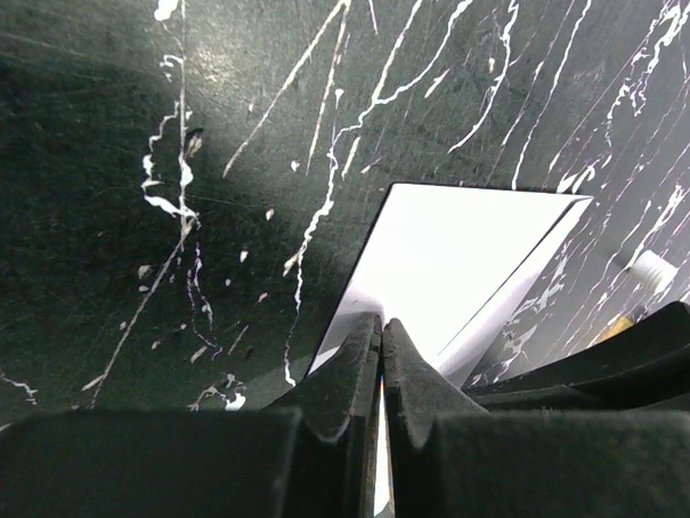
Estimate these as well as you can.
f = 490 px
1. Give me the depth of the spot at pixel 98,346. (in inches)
3.8 inches
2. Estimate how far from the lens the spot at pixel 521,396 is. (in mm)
201 millimetres
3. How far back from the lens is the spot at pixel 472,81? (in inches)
4.3 inches
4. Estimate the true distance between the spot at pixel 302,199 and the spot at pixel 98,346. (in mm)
48 millimetres
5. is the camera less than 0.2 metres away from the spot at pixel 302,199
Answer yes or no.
Yes
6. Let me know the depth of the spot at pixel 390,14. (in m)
0.087 metres
